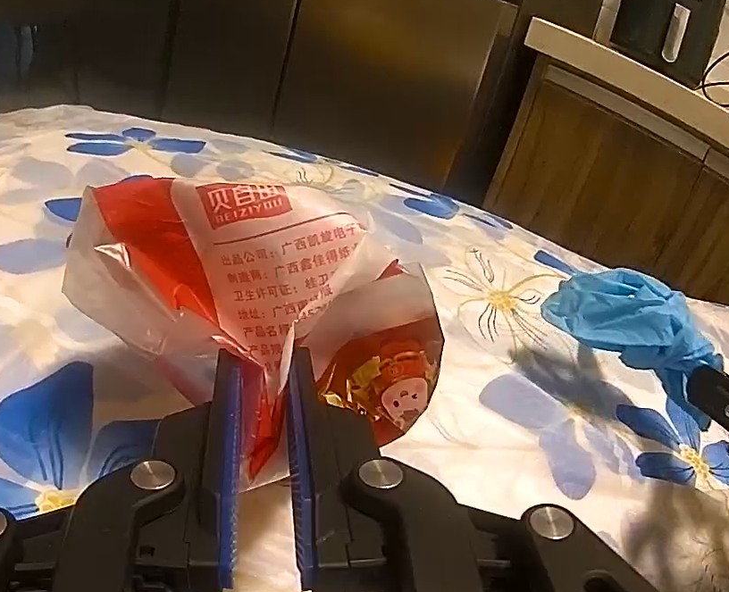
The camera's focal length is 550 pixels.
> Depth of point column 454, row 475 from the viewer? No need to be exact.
Estimated at 20 cm.
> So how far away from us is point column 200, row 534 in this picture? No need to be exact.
About 7 cm.
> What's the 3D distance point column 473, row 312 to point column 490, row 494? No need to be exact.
Looks like 12 cm.
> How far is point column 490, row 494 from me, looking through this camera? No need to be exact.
It's 20 cm away.
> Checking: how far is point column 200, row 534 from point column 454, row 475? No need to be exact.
roughly 15 cm
